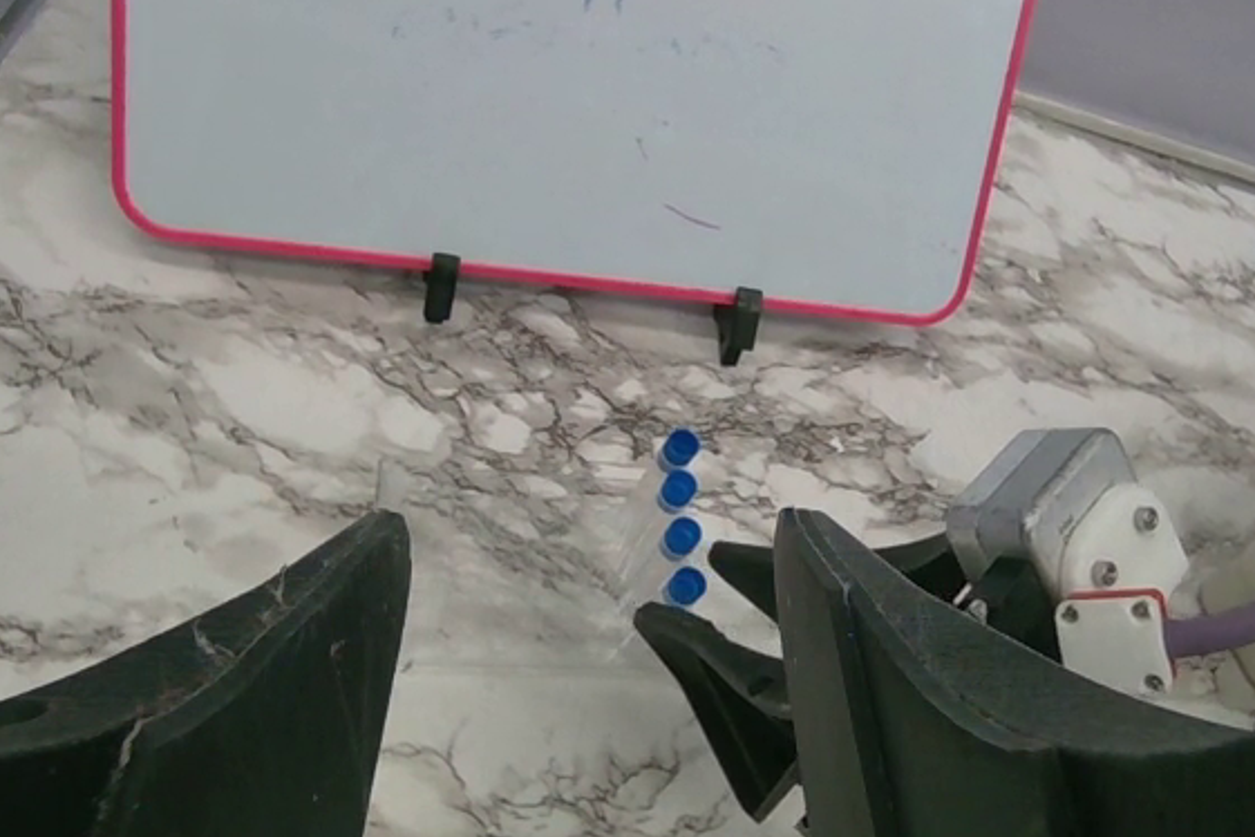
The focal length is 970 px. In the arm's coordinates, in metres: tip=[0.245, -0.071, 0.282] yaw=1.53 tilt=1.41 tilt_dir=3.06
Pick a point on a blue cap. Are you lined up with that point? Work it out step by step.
Blue cap: at (685, 589)
Going straight down, the gripper lands at: (440, 806)
Offset right in the image ≈ 0.074 m
Offset up in the image ≈ 0.064 m
Image right, in the arm's axes = (cos(yaw), sin(yaw)) = (cos(1.53), sin(1.53)) = (0.041, 0.999)
Image up, in the arm's axes = (-sin(yaw), cos(yaw)) = (-0.999, 0.041)
Move = offset right · image right + offset up · image up = 0.074 · (0.041, 0.999) + 0.064 · (-0.999, 0.041) = (-0.061, 0.077) m
New position = tip + move = (0.245, -0.071) + (-0.061, 0.077) = (0.184, 0.006) m
Length of the move = √((-0.061)² + 0.077²) = 0.098 m
Lined up (within 0.02 m)? 0.098 ≥ 0.02, so no
